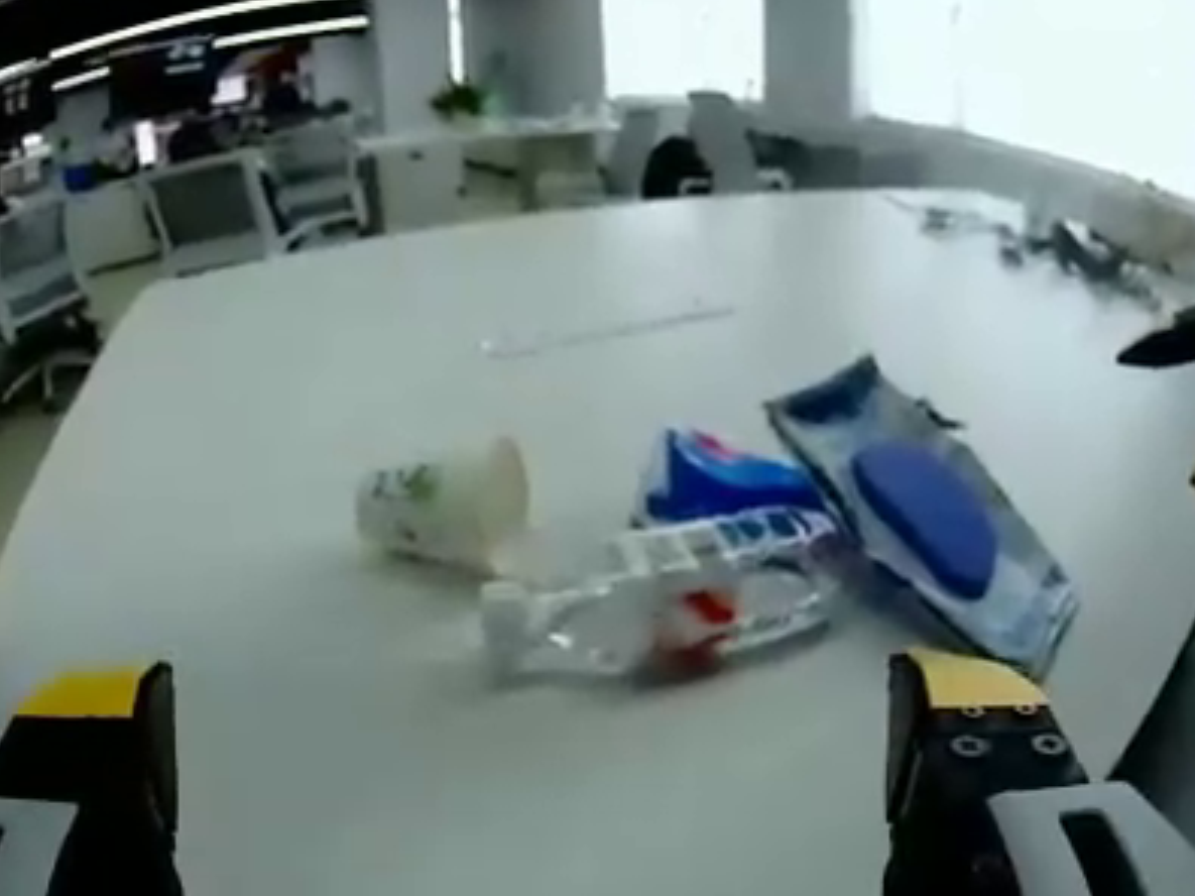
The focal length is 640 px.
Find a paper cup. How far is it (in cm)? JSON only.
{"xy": [443, 510], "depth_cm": 32.5}
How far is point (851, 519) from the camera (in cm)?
29.8
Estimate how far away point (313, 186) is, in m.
2.937
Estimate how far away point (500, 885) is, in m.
0.190
